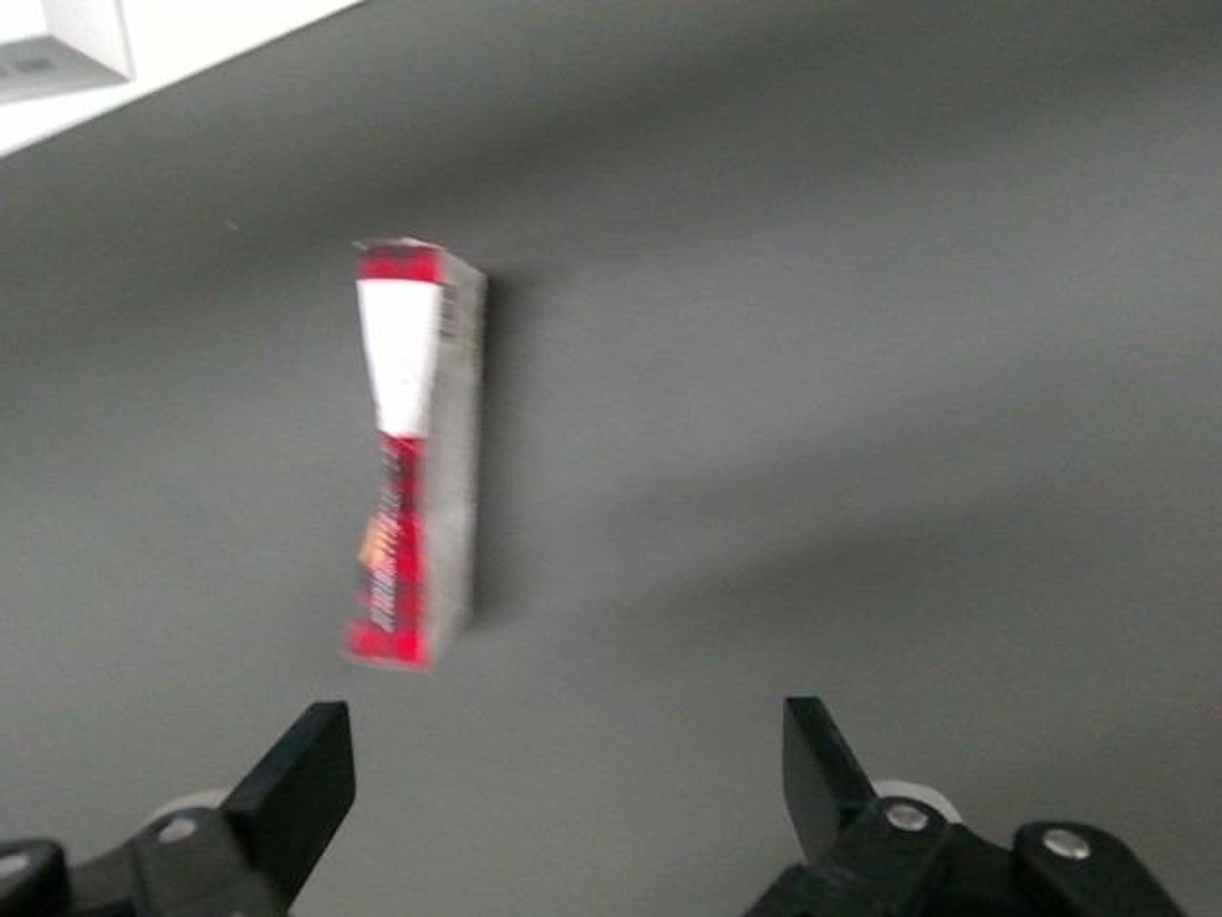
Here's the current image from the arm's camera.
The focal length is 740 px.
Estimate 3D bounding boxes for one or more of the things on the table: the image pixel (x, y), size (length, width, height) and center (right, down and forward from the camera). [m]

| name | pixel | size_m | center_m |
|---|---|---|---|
| red and white box | [421, 306] | [0.207, 0.042, 0.105] | [-0.101, -0.005, 0.411] |

